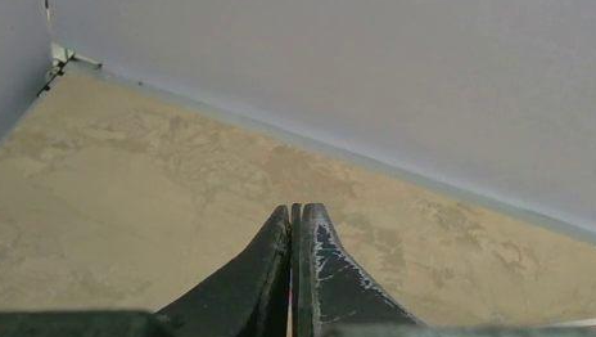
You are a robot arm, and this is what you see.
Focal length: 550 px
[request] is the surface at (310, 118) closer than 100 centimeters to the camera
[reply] yes
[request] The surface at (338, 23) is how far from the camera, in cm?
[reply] around 55.9 centimeters
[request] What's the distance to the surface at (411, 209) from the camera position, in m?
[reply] around 0.647 meters
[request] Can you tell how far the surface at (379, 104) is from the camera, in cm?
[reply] around 62.8 centimeters
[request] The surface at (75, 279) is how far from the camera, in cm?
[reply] around 51.6 centimeters
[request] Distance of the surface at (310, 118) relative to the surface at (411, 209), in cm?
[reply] around 16.2 centimeters
